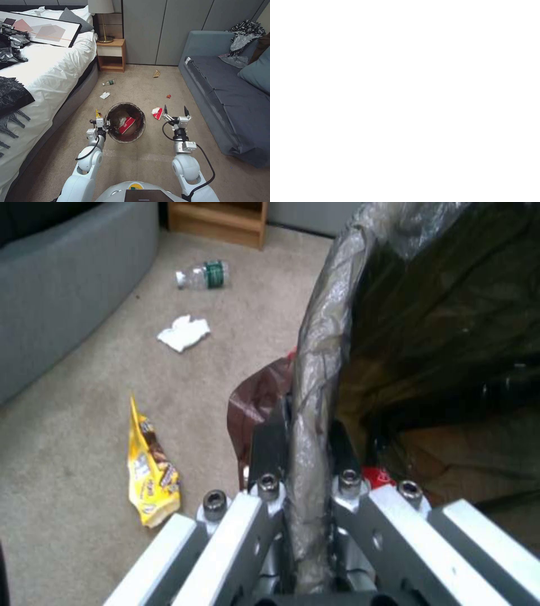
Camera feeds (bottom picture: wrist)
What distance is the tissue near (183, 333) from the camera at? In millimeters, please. Looks like 725 millimeters.
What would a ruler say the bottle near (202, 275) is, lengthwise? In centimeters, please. Roughly 17.0 centimeters at its longest.
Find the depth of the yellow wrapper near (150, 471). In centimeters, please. 45.9 centimeters.
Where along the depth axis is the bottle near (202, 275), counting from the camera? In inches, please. The depth is 35.1 inches.
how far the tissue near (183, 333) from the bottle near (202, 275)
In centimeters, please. roughly 24.0 centimeters
